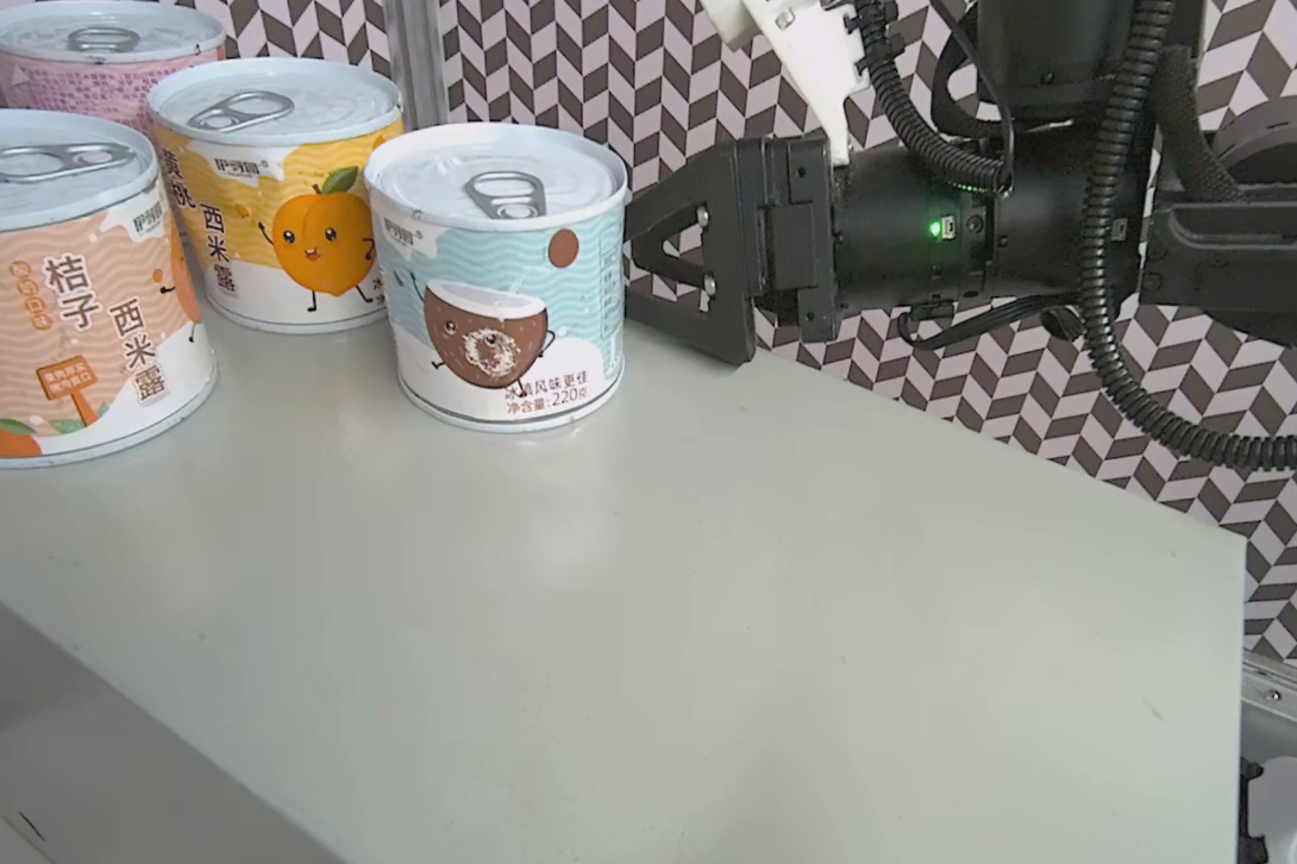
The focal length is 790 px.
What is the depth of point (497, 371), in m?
0.24
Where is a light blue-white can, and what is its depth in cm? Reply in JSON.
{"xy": [497, 201], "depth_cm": 22.4}
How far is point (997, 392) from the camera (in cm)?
67.8
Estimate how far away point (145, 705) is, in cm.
16.7
